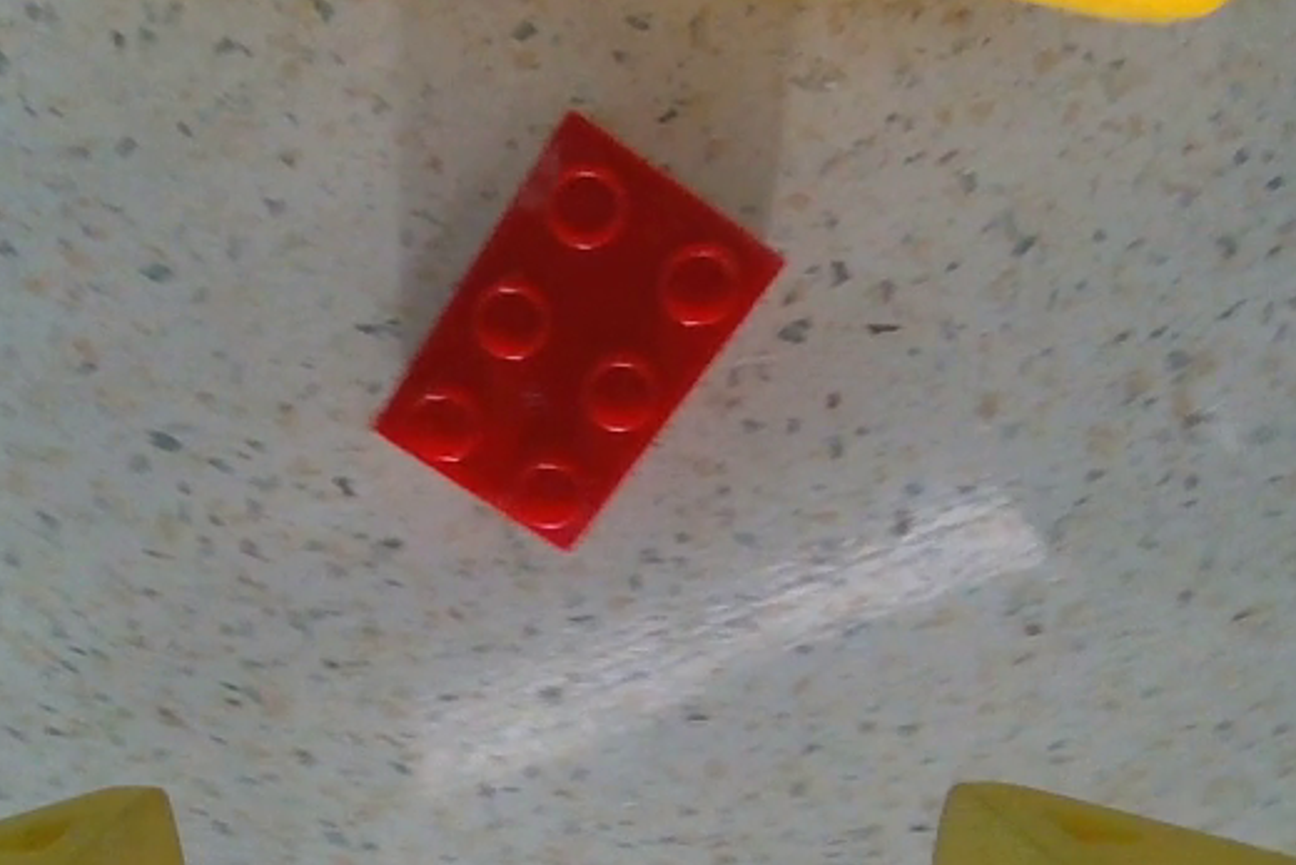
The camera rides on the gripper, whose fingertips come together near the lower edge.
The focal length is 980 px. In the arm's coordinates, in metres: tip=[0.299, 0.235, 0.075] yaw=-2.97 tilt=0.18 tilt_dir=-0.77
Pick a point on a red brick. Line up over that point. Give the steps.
Red brick: at (576, 330)
Going straight down, the gripper lands at: (597, 571)
Gap right in the picture ≈ -0.001 m
Gap up in the picture ≈ 0.042 m
Picture right, in the arm's axes = (cos(yaw), sin(yaw)) = (cos(-2.97), sin(-2.97)) = (-0.985, -0.171)
Picture up, in the arm's axes = (-sin(yaw), cos(yaw)) = (0.171, -0.985)
Move = gap right · picture right + gap up · picture up = -0.001 · (-0.985, -0.171) + 0.042 · (0.171, -0.985) = (0.008, -0.041) m
New position = tip + move = (0.299, 0.235) + (0.008, -0.041) = (0.307, 0.194) m
Distance to move = √(0.008² + (-0.041)²) = 0.042 m
Lined up before the move (within 0.02 m)? 0.042 ≥ 0.02, so no
